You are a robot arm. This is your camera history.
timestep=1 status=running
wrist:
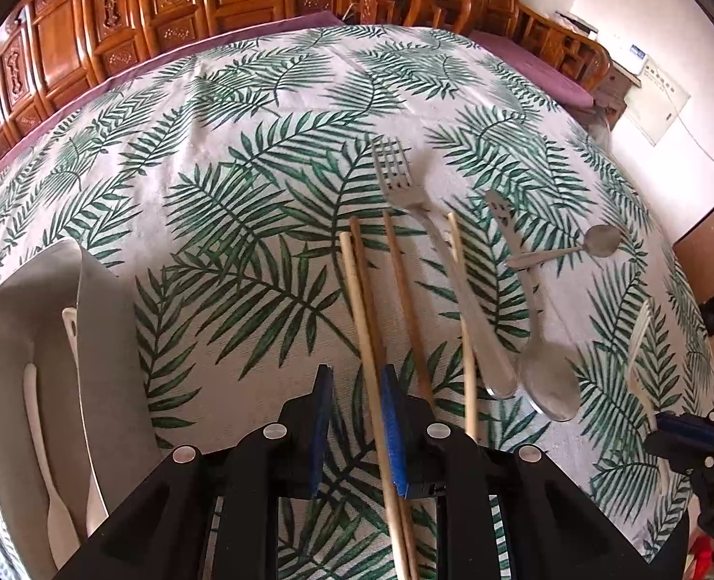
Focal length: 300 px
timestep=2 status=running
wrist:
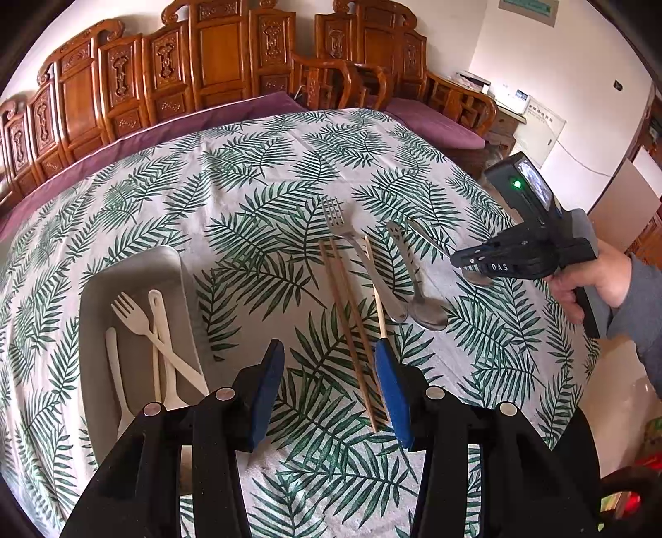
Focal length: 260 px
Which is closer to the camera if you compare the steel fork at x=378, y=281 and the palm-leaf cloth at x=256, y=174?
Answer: the steel fork
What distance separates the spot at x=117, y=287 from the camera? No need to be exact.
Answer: 19 centimetres
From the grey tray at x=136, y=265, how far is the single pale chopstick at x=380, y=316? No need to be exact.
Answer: 25 centimetres
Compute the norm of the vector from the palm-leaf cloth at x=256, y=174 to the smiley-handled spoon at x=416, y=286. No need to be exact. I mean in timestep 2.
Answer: 28 centimetres
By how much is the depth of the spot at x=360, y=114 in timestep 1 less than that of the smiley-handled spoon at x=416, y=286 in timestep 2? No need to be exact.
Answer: 4 centimetres
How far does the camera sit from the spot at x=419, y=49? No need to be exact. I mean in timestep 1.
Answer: 33 centimetres
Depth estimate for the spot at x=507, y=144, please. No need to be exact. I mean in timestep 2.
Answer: 120 centimetres
